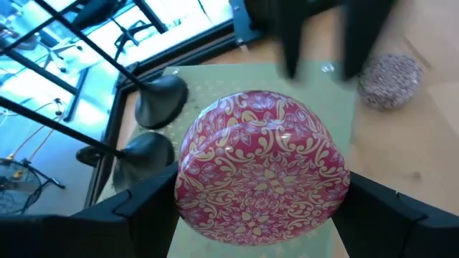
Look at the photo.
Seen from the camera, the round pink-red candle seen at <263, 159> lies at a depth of 7.4 cm.
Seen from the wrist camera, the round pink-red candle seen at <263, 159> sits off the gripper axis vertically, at 2.2 cm up.
